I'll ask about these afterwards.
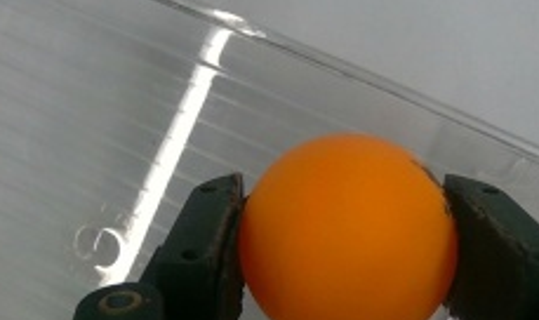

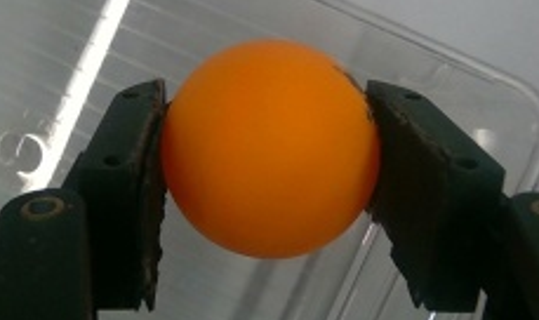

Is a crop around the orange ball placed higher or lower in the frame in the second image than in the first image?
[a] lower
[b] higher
[b] higher
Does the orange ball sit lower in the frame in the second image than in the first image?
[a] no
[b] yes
[a] no
